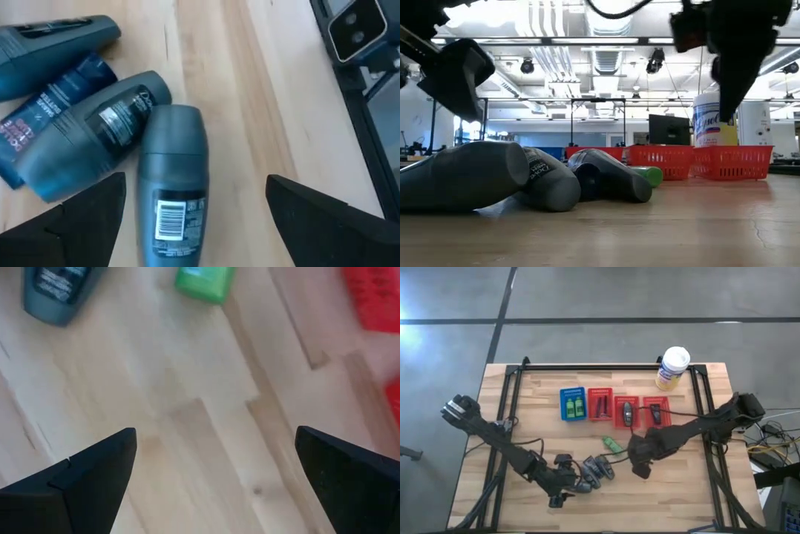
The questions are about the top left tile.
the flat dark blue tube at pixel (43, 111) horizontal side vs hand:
left
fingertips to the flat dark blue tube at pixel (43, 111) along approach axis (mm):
60
